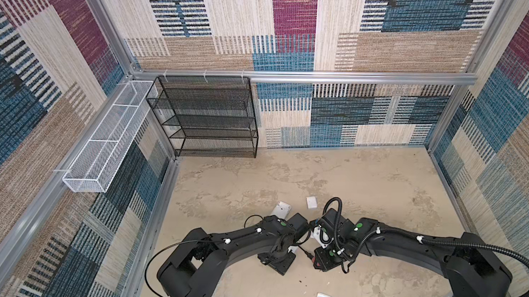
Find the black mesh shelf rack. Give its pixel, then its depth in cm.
(202, 117), 112.5 cm
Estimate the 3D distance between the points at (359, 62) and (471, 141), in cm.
50.8
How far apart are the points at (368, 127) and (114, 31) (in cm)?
98.9
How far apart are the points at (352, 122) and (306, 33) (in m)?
0.438
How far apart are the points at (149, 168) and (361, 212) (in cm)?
85.3
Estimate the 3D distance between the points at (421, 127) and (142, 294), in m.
1.251
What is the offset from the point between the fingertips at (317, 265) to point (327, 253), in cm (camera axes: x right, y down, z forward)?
2.1, -6.5, -9.2
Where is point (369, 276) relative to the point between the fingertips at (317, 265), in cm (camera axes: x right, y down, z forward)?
17.0, 4.2, 2.5
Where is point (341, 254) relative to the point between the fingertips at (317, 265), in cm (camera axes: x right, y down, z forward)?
4.2, -9.2, -19.4
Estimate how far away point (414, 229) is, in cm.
98.0
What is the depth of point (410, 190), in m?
1.094
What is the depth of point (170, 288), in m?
0.472
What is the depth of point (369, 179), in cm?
112.5
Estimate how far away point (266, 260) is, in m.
0.797
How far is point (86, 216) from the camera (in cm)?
74.8
